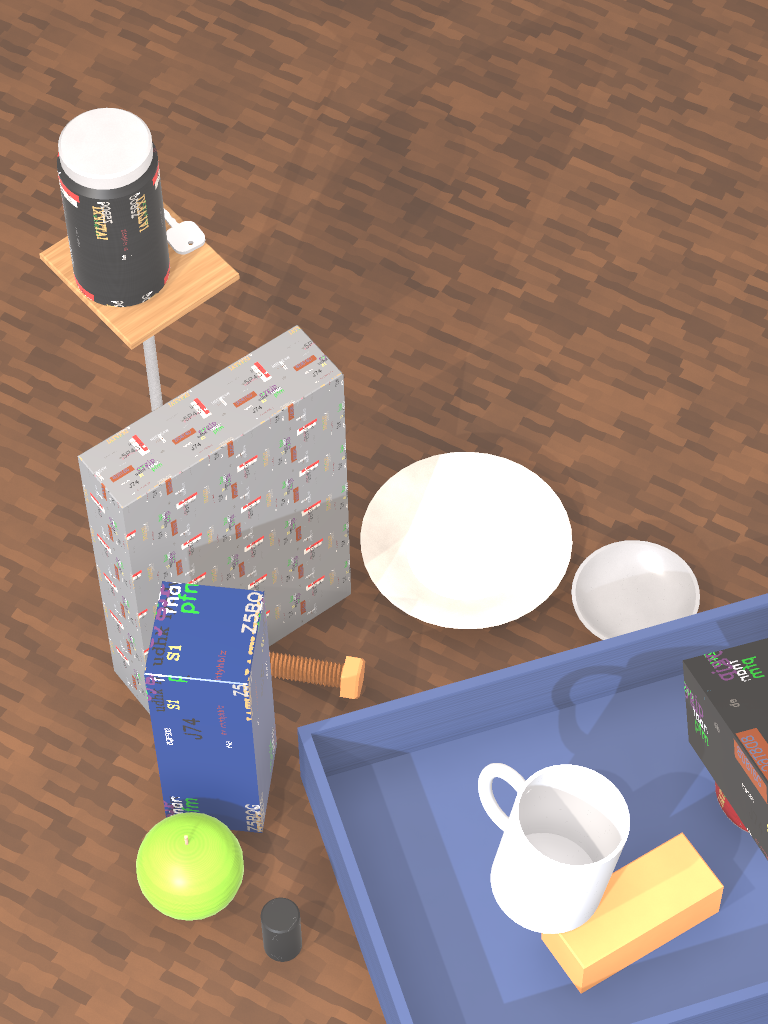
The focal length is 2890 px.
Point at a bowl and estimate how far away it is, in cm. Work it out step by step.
Location: (633, 588)
Endpoints: (572, 601), (690, 568)
Span in the image = √((690 − 572)² + (601 − 568)²) = 123 px
Real span ≈ 9.7 cm
Distance = focal length × real span / span in the image = 2890 × 9.7 / 123 = 227.9 cm
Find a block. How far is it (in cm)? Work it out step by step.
Location: (639, 913)
Endpoints: (556, 957), (708, 866)
Span in the image = √((708 − 556)² + (957 − 866)²) = 177 px
Real span ≈ 12.6 cm
Distance = focal length × real span / span in the image = 2890 × 12.6 / 177 = 205.7 cm
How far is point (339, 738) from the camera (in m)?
2.116
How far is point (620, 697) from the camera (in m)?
2.194
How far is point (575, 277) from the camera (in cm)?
242.3
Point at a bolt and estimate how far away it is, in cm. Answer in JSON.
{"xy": [321, 672], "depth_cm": 218.7}
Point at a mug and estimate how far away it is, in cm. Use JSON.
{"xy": [563, 832], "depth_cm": 206.7}
